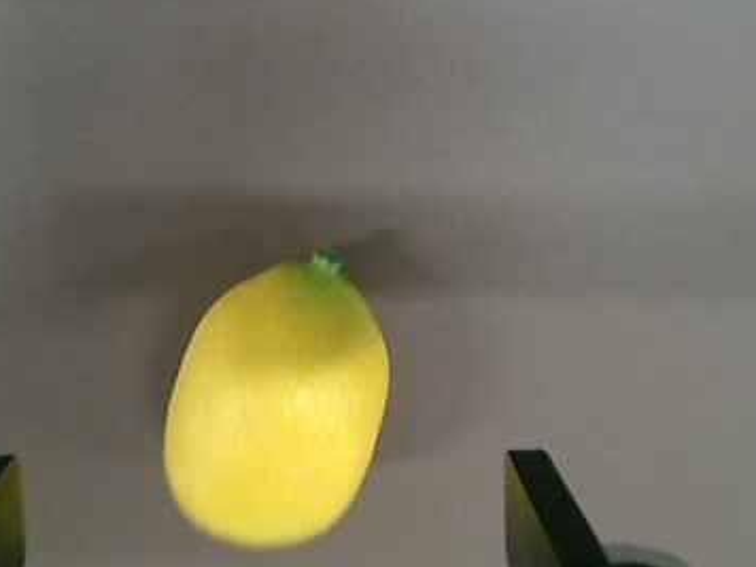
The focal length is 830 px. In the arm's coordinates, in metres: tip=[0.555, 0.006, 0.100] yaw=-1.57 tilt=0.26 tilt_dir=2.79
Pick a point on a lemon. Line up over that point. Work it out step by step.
Lemon: pixel (283, 374)
Going straight down, the gripper lands at: (304, 273)
Gap right in the picture ≈ -0.003 m
Gap up in the picture ≈ -0.018 m
Picture right, in the arm's axes = (cos(yaw), sin(yaw)) = (cos(-1.57), sin(-1.57)) = (0.001, -1.000)
Picture up, in the arm's axes = (-sin(yaw), cos(yaw)) = (1.000, 0.001)
Move = gap right × picture right + gap up × picture up = -0.003 × (0.001, -1.000) + (-0.018) × (1.000, 0.001) = (-0.018, 0.003) m
Goal = tip + move = (0.555, 0.006) + (-0.018, 0.003) = (0.537, 0.009) m
Distance to move = √((-0.018)² + 0.003²) = 0.018 m
Lined up already (within 0.02 m)? 0.018 < 0.02, so yes
